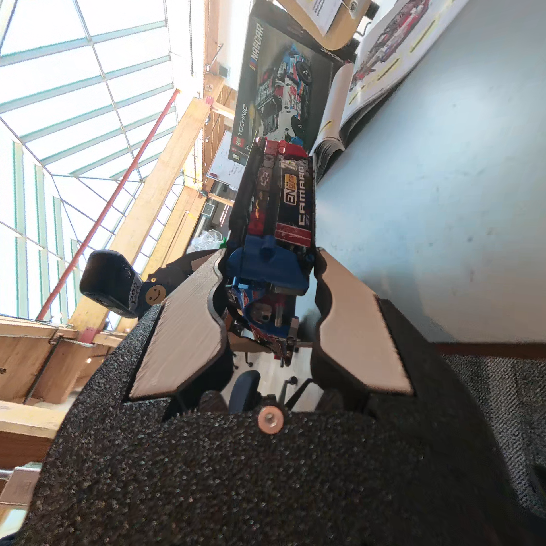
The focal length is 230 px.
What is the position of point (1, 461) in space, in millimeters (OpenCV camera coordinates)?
(-749, 520, 632)

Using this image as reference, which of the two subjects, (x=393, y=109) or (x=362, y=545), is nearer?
(x=362, y=545)

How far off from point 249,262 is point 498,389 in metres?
0.885

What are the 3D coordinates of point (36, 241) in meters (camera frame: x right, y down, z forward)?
(-4.951, -0.657, 4.791)

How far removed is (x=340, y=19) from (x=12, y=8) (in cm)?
682.1

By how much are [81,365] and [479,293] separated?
19.140ft

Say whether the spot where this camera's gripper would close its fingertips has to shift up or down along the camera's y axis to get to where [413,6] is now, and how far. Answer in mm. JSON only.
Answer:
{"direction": "up", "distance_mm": 363}

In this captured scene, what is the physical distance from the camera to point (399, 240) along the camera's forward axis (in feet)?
0.674

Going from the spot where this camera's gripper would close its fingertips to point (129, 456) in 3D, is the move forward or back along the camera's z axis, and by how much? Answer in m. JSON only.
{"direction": "back", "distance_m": 0.107}

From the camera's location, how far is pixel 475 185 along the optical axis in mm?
152

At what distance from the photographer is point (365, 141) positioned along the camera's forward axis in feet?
1.134

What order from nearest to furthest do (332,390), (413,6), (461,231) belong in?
(332,390)
(461,231)
(413,6)

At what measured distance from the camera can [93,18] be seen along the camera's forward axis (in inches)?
186.06

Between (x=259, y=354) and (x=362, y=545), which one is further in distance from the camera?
(x=259, y=354)

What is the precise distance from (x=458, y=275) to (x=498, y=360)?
0.784 meters

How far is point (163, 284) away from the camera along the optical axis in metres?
0.278

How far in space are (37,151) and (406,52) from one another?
23.799 feet

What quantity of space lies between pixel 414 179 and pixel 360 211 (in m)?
0.082

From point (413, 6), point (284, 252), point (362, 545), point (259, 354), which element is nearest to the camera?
point (362, 545)

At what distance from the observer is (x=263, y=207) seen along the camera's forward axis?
13.8 centimetres

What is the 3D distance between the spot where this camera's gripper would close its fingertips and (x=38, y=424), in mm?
961

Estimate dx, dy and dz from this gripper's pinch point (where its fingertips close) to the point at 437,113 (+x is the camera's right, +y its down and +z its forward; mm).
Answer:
(153, -135, 60)

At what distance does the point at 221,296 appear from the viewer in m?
0.103

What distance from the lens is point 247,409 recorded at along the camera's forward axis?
1248mm

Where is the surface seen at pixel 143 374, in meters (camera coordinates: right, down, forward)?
(-0.037, 0.029, 0.065)

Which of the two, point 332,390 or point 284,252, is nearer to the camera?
point 332,390

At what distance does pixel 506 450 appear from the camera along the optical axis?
23.06 inches
